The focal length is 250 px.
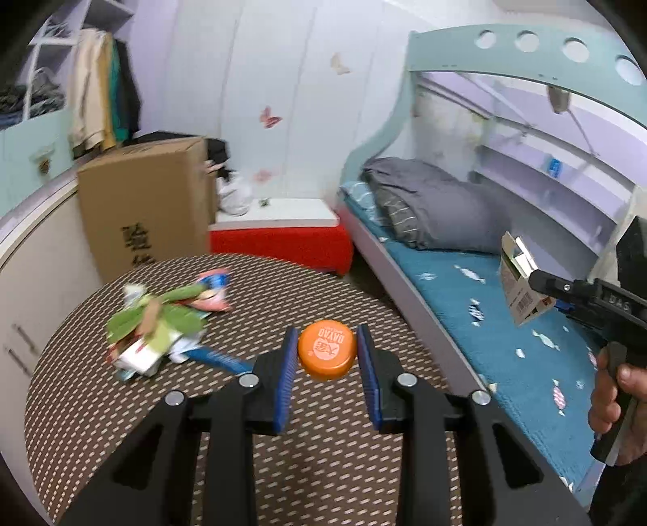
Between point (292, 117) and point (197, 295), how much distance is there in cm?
126.7

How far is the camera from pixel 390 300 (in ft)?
4.51

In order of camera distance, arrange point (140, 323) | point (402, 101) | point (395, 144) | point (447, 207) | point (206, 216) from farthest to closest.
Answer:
1. point (395, 144)
2. point (402, 101)
3. point (447, 207)
4. point (206, 216)
5. point (140, 323)

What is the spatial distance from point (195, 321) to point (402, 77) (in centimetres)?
169.4

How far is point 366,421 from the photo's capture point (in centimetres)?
22.4

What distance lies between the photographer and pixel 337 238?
1.38m

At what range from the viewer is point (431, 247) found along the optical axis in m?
1.11

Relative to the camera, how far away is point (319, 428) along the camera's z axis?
0.21 meters

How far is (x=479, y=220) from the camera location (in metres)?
1.12

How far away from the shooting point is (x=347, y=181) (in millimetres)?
1497

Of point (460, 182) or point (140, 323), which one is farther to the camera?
point (460, 182)

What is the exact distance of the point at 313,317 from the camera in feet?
1.09

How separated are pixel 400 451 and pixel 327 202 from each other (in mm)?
1533

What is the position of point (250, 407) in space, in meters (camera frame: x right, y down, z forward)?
(-0.022, 0.039, 0.062)

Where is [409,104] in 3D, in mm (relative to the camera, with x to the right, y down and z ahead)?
(533, -1066, 1277)

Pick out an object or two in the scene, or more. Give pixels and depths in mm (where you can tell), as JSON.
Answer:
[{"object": "cardboard box", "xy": [146, 211], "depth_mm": 629}, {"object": "round brown polka-dot table", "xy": [283, 437]}, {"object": "orange bottle cap", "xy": [326, 355], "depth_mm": 100}]

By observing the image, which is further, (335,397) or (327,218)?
(327,218)

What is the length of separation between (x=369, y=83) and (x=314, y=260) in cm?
113.2
